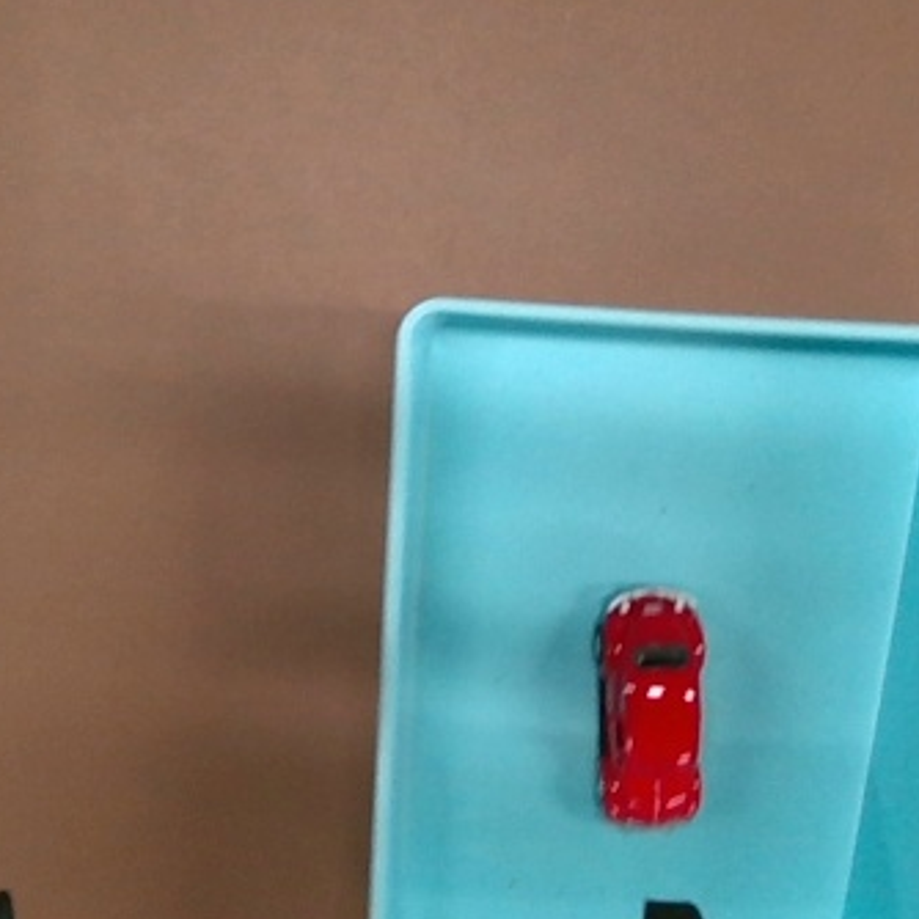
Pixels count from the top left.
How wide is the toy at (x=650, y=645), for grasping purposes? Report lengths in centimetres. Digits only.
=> 4.2
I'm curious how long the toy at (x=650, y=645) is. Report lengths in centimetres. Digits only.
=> 10.1
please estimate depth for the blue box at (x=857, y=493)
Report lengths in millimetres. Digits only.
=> 472
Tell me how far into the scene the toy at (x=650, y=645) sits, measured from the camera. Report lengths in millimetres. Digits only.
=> 455
